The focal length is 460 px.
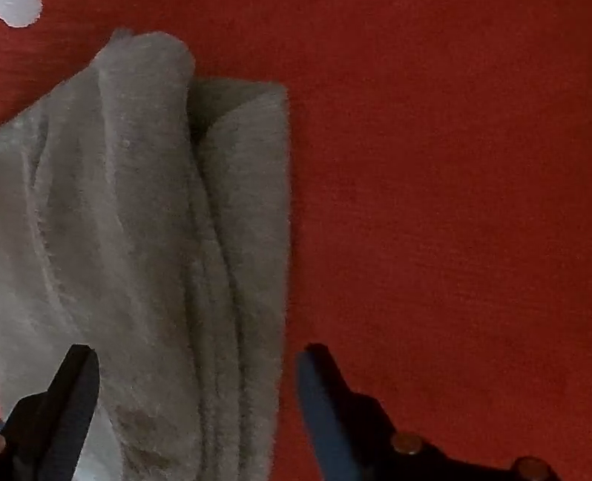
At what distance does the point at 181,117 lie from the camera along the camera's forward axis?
16.9 cm

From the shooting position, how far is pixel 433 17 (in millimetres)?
131

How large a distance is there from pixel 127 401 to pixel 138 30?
0.530ft

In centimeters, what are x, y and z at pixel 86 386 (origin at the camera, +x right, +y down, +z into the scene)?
(-5.2, 3.8, 10.2)

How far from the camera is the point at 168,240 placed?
16.0 cm

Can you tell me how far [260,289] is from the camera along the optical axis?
0.167 metres

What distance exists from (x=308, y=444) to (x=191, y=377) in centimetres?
5.0

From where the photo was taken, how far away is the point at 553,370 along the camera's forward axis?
115 mm

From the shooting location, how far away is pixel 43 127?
0.211 m

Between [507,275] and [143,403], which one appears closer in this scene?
[507,275]

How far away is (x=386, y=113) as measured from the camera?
14.4 centimetres

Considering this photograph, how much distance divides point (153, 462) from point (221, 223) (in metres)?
0.094

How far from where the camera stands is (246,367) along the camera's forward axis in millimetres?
166

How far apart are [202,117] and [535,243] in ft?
0.442

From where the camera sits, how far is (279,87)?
0.166m

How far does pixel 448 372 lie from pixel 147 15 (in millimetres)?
185

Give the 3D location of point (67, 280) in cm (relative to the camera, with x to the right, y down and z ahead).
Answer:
(-9.3, 1.7, 16.9)

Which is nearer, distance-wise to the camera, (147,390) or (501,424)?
(501,424)

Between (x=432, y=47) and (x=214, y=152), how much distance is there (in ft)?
0.301

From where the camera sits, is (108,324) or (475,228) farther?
(108,324)

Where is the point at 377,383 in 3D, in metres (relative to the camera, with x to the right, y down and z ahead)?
(0.029, 0.047, 0.145)
